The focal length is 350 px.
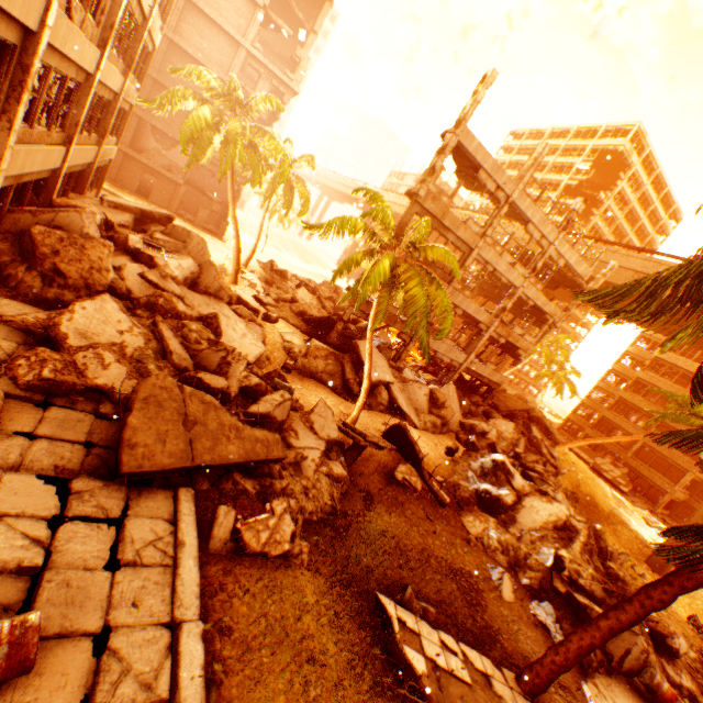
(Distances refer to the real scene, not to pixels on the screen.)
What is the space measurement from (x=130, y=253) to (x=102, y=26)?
6371 millimetres

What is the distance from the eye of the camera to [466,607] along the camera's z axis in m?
9.49

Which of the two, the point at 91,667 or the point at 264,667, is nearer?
the point at 91,667

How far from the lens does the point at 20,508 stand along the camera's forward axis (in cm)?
507

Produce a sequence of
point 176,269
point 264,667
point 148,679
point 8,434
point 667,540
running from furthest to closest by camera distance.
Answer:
point 667,540 → point 176,269 → point 8,434 → point 264,667 → point 148,679

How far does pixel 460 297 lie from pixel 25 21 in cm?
1941

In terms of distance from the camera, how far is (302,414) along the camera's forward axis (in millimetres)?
12023

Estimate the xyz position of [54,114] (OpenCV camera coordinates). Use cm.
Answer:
(-816, -650, 966)

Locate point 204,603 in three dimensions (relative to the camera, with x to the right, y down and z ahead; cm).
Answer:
(-230, 396, 552)

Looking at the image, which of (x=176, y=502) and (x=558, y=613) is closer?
(x=176, y=502)

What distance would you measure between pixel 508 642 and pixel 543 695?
112cm

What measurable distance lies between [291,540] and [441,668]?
12.7ft

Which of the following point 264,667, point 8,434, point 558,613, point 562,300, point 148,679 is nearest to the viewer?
point 148,679

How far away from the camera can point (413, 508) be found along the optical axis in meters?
12.1

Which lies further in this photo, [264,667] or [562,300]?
[562,300]

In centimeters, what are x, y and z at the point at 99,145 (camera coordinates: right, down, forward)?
(-1095, -895, 1527)

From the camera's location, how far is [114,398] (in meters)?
7.74

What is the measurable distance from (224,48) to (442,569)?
39.0 metres

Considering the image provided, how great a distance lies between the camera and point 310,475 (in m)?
10.3

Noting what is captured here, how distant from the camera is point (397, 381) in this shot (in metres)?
20.0

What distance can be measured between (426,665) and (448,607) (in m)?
2.57

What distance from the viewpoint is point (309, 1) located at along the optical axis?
35.8 meters

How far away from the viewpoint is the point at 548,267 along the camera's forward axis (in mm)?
26469
